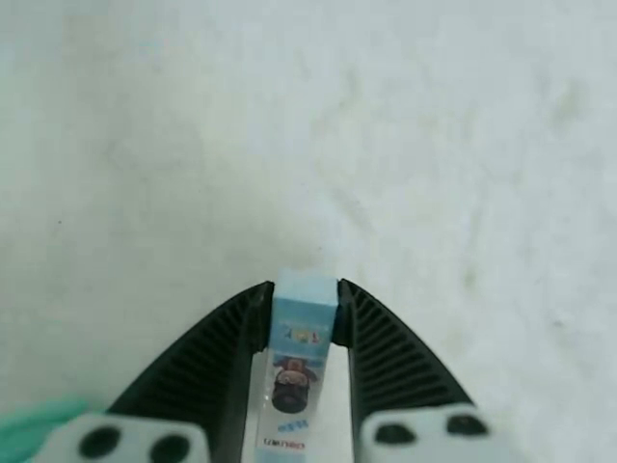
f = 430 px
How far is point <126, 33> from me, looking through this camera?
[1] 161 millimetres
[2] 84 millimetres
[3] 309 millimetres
1
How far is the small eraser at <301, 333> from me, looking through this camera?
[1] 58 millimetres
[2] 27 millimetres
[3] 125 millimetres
3
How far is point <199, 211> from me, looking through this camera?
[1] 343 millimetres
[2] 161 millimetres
2
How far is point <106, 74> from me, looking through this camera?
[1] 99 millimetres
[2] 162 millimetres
2
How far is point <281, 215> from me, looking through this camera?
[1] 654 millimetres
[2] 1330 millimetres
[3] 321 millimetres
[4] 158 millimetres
4
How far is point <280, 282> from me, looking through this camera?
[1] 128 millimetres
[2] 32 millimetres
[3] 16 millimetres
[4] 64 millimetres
1
